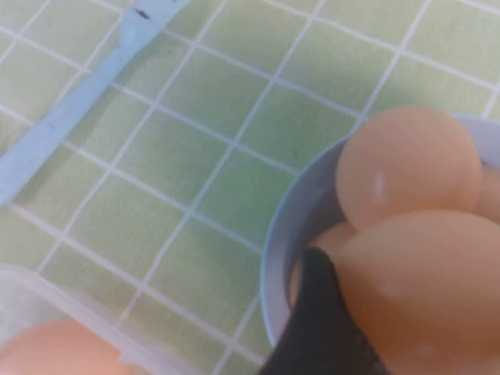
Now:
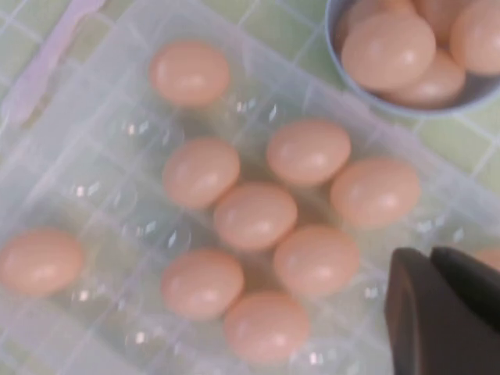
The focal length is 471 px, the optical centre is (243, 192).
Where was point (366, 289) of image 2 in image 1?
out of view
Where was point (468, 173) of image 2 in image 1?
out of view
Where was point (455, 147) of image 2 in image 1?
out of view
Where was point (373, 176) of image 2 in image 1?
out of view
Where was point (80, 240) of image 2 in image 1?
out of view
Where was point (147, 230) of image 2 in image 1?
out of view
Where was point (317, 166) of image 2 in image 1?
out of view
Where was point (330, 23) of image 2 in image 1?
[285, 280]
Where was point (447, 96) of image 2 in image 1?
out of view
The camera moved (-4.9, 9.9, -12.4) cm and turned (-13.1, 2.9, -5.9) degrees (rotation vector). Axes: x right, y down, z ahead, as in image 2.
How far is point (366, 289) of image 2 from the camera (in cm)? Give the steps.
Match in image 1: out of view, so can't triangulate
Depth ≈ 31.1 cm
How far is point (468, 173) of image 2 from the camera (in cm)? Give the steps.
Match in image 1: out of view, so can't triangulate
Depth ≈ 30.5 cm
